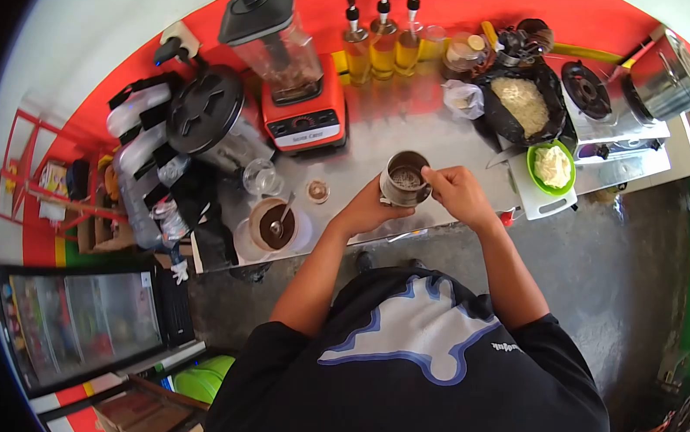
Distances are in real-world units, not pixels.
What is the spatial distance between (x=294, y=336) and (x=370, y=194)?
26.8 cm

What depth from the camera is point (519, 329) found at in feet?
1.09

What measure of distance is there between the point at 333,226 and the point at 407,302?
0.597ft

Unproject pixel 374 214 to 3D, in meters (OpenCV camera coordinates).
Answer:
(0.051, -0.003, 0.456)

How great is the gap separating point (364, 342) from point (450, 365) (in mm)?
95

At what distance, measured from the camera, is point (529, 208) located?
0.60 m

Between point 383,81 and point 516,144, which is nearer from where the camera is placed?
point 516,144

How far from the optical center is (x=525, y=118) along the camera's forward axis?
0.58m

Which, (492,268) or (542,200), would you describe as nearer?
(492,268)

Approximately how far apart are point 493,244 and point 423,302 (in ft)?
0.45

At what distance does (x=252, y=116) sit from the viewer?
1.962 ft

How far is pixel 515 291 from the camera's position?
345 millimetres

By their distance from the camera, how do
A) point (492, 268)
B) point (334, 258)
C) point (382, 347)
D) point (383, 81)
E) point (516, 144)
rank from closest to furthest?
1. point (382, 347)
2. point (492, 268)
3. point (334, 258)
4. point (516, 144)
5. point (383, 81)

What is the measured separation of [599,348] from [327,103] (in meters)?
2.24

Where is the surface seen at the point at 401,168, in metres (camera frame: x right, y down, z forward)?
(0.103, -0.088, 0.478)

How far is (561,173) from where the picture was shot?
0.53 meters

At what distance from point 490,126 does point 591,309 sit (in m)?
1.54

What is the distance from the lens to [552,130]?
514 mm

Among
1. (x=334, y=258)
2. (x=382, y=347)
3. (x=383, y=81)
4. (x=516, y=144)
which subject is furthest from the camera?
(x=383, y=81)

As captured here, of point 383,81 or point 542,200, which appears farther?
point 383,81

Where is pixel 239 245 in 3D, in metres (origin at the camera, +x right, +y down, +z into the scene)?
(-0.313, 0.085, 0.738)

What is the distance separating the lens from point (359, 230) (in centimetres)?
45.3

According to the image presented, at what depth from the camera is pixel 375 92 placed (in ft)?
2.59
